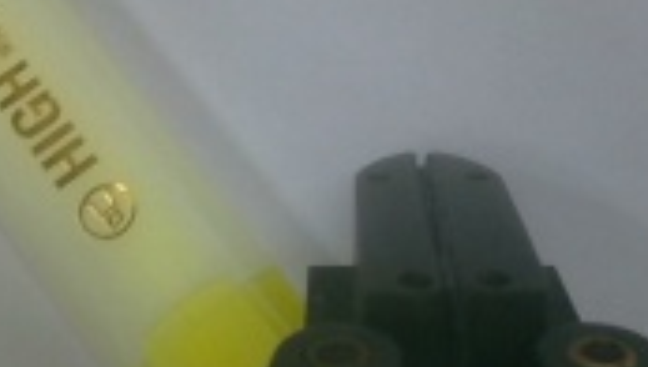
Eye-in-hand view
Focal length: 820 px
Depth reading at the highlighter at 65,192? ~0.108 m.
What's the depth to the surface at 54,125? ~0.110 m.
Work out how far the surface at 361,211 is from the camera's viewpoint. ~0.089 m.
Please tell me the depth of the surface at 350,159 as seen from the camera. ~0.118 m.
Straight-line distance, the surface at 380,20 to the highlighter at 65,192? ~0.053 m.
